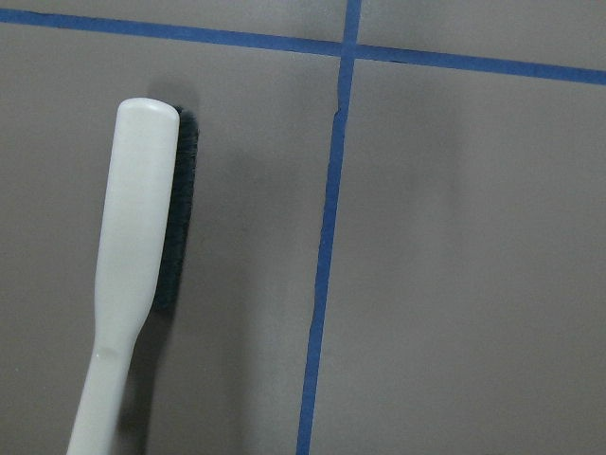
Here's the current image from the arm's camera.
**Question:** In this picture, how far from the camera is the spot at pixel (8, 274)?
**Answer:** 0.335 meters or so.

**Question:** Say whether the spot at pixel (54, 205) is located less than 0.8 meters from the camera that shot this.
**Answer:** Yes

**Question:** Give an estimate of the distance between the spot at pixel (236, 342) and the spot at pixel (430, 189).
**Answer:** Somewhere around 0.186 meters.

**Question:** What's the camera's distance to the spot at pixel (430, 189)?
**Answer:** Estimated at 0.325 meters.

**Question:** Compute the depth of the spot at pixel (236, 342) in camera coordinates.
**Answer:** Around 0.334 meters.

**Question:** depth from camera for the spot at pixel (539, 358)
**Answer:** I'd say 0.330 meters.

**Question:** Estimate the distance from the camera to the spot at pixel (189, 15).
**Answer:** I'd say 0.320 meters.

